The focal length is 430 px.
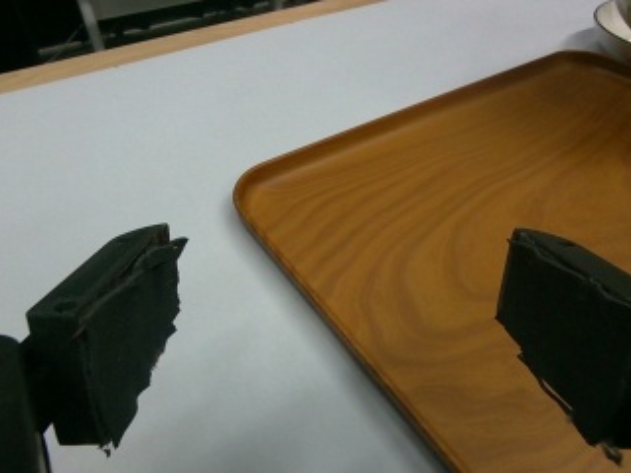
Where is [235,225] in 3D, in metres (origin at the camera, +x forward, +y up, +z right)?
(0.255, 0.007, -0.048)

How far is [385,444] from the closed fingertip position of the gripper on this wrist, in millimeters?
96

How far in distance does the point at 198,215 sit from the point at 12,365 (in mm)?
207

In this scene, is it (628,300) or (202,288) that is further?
(202,288)

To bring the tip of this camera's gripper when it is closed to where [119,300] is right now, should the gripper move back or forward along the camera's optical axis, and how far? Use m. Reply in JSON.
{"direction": "back", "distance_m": 0.041}

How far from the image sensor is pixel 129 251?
0.082 m

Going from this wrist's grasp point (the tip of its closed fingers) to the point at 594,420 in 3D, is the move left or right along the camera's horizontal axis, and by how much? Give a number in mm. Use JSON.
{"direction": "right", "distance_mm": 43}

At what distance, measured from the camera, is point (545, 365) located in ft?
0.285

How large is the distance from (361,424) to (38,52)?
1817 mm

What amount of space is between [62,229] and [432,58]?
36.0cm

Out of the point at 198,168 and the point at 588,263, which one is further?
the point at 198,168

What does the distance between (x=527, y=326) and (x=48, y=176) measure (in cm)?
30.6

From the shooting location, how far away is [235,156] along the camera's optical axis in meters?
0.304

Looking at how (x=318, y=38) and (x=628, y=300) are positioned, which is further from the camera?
(x=318, y=38)

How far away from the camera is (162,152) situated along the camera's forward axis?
0.307 metres

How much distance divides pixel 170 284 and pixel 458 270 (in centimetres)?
17.5

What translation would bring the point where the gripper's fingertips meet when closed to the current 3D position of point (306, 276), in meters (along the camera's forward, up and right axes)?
(0.112, -0.014, -0.010)

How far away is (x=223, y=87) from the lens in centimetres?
37.5

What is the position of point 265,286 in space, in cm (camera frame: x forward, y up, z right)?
(22.3, -2.6, -2.7)

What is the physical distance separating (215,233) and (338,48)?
279 millimetres

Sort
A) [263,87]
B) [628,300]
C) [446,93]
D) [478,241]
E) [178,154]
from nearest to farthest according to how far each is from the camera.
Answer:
[628,300] < [478,241] < [178,154] < [446,93] < [263,87]

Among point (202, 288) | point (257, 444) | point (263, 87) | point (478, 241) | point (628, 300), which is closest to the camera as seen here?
point (628, 300)

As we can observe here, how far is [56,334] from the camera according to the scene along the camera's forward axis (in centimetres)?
6.2

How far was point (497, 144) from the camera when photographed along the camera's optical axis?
313mm

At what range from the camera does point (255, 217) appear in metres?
0.256

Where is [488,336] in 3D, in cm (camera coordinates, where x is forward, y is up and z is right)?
(20.4, -4.7, 8.1)

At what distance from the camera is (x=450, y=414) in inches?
7.00
